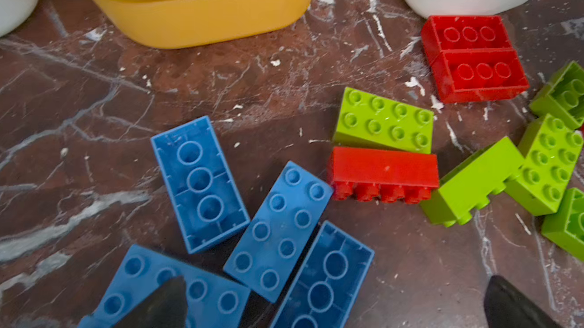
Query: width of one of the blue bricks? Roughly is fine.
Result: 3 cm
